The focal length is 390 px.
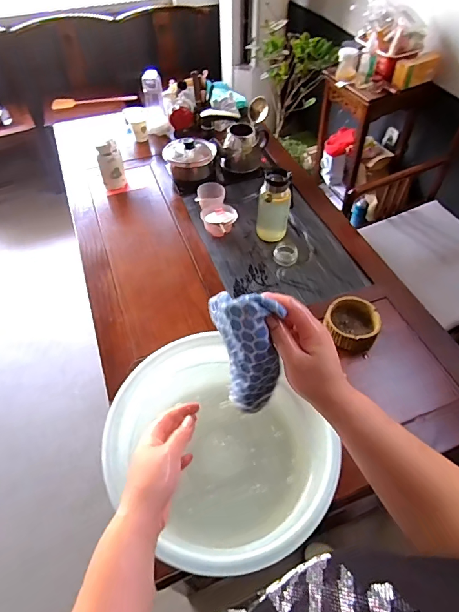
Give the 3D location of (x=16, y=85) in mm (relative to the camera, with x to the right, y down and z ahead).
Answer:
(-1130, -1171, 2022)

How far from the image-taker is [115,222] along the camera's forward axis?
116.4cm

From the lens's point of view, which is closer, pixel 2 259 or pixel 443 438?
pixel 443 438

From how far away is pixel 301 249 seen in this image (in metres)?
1.089

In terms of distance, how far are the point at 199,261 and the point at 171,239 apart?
0.115 metres

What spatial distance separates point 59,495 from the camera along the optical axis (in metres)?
1.428

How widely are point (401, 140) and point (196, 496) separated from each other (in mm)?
1725

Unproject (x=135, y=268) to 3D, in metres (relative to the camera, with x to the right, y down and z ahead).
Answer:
(-0.248, -0.099, 1.037)

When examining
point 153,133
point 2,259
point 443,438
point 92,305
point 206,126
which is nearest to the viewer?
point 443,438

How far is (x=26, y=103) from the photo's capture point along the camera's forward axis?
2070 mm

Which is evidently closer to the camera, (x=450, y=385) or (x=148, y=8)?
(x=450, y=385)

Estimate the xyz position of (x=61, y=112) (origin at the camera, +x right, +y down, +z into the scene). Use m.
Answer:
(-0.872, -1.002, 1.983)

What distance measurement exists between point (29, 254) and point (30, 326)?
49.5 centimetres

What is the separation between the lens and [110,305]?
0.971 meters

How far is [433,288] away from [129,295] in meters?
1.094

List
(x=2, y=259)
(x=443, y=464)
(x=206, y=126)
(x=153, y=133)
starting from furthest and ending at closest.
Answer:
1. (x=2, y=259)
2. (x=153, y=133)
3. (x=206, y=126)
4. (x=443, y=464)

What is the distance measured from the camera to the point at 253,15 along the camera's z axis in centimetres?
184.0

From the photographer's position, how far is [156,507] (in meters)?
0.414

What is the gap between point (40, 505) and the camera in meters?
1.393

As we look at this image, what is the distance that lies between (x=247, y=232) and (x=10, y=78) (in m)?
1.776

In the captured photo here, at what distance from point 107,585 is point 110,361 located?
1.845 feet

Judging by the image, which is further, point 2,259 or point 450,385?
point 2,259

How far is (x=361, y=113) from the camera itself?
5.003 ft
